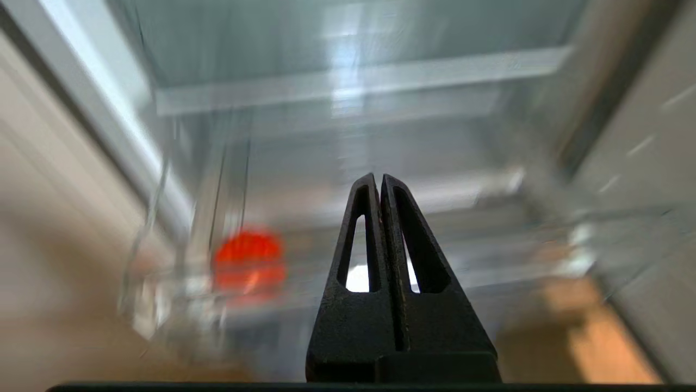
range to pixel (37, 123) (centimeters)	36.0
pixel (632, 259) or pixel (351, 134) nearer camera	pixel (632, 259)
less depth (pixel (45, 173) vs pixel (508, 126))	pixel (45, 173)
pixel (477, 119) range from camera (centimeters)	49.3
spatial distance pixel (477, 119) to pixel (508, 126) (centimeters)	4.3
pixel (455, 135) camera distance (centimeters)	50.1
